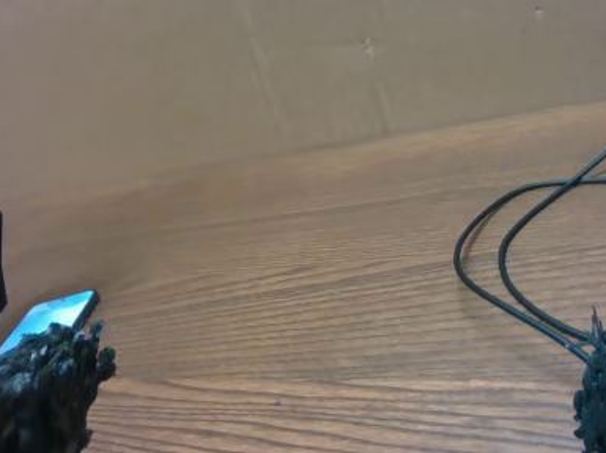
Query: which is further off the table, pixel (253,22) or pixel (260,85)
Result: pixel (253,22)
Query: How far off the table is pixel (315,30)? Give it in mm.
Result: approx. 147 millimeters
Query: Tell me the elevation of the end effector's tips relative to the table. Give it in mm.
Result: approx. 183 millimeters
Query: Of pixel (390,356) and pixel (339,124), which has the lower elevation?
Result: pixel (390,356)
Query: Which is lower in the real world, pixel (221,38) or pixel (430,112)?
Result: pixel (430,112)
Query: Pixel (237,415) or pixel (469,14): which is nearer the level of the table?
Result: pixel (237,415)
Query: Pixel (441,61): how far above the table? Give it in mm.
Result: approx. 77 millimeters
